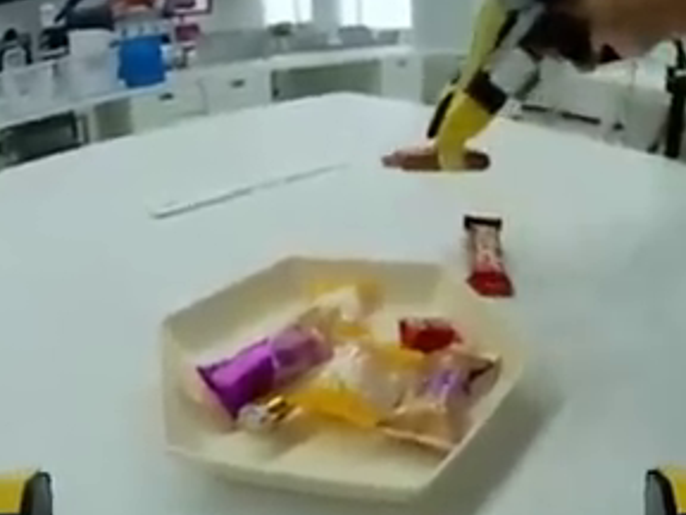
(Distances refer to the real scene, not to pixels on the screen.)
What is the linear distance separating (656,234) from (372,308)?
1.123ft

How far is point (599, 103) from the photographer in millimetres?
4160

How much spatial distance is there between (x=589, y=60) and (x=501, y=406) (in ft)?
0.83

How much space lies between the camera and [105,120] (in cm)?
264.9

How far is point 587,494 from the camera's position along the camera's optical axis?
0.21 m

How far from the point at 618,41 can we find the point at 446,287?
0.23 metres

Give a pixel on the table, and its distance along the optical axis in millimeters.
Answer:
[20,318], 373 millimeters

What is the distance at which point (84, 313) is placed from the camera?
0.38 meters

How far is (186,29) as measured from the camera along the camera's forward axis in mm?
4948

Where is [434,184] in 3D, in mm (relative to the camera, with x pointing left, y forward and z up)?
(-116, 628, 92)

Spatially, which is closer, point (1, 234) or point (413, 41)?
point (1, 234)

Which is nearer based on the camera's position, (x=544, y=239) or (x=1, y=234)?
(x=544, y=239)

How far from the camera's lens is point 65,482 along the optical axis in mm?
220

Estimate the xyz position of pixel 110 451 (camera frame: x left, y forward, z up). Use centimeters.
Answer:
(12.9, 24.4, -10.8)

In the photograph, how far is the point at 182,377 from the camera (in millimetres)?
275

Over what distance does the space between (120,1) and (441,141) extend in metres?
6.96

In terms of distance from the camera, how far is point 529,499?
0.688 ft

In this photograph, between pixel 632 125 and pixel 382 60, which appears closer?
pixel 632 125
